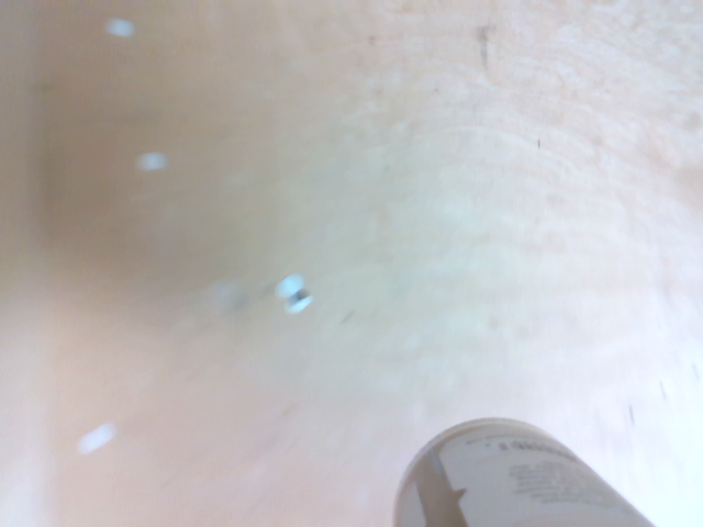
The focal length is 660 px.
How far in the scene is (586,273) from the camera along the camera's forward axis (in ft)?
1.025

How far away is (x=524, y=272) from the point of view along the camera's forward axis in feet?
1.013

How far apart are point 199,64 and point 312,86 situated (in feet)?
0.160

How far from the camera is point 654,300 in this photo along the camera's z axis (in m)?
0.317

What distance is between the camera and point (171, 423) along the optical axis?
11.27 inches

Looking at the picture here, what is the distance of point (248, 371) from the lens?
29.1 cm

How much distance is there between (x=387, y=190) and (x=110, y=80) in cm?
12.6

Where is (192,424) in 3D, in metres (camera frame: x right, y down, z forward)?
(-0.069, 0.072, 0.288)

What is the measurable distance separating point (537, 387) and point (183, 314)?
0.164 metres

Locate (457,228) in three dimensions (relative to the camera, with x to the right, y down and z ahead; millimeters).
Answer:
(48, -13, 304)

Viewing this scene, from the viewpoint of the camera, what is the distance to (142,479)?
0.285 m

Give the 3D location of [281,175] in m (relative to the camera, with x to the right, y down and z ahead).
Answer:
(-0.031, -0.036, 0.292)

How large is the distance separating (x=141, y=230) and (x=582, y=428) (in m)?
0.219

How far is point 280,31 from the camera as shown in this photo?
0.290 meters

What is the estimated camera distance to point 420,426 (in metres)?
0.302

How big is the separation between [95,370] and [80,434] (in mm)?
27

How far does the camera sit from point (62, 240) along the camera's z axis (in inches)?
10.97

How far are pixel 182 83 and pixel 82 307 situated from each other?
0.103 meters
